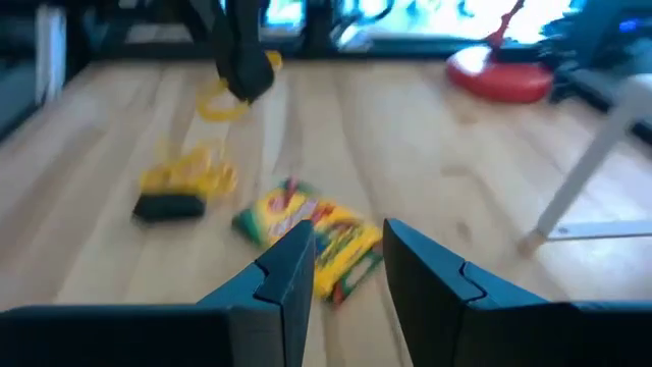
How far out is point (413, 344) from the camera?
8.3cm

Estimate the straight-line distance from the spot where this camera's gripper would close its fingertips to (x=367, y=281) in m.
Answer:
0.144

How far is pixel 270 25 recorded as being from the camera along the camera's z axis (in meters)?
0.579

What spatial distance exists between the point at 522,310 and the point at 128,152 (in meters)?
0.380

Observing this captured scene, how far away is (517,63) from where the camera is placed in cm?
49.8

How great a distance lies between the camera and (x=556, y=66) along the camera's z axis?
0.492m

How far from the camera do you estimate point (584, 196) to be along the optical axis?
1.045 ft

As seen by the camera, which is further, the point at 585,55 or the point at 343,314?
the point at 585,55

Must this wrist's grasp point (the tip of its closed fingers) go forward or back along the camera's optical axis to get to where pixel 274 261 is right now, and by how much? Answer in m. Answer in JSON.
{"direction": "back", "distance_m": 0.035}

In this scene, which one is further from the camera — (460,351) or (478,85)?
(478,85)

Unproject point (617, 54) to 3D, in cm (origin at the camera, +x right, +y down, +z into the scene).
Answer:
(46.9, -20.2, 52.3)

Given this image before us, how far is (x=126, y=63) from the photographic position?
1.687 feet

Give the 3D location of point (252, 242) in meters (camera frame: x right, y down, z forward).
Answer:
(-0.056, 0.048, 0.262)

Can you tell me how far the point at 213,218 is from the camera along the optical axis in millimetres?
279

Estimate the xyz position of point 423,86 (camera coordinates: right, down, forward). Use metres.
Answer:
(0.148, -0.142, 0.491)

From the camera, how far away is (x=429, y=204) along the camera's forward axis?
11.89 inches

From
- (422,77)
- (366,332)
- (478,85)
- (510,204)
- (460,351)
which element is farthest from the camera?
(422,77)

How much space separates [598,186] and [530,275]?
161 millimetres

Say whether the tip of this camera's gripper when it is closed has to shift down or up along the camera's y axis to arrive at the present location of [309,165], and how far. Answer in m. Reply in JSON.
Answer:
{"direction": "up", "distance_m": 0.035}

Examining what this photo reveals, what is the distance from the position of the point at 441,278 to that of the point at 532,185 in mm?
320

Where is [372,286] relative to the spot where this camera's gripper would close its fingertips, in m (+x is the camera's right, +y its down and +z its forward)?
(0.024, 0.057, 0.128)

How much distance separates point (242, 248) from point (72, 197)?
16.7cm

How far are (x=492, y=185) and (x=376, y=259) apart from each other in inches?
6.28

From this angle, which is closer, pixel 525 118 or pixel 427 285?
pixel 427 285

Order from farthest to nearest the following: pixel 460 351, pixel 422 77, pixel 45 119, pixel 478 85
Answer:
1. pixel 422 77
2. pixel 478 85
3. pixel 45 119
4. pixel 460 351

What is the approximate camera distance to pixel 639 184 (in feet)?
1.103

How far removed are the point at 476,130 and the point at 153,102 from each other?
0.408 m
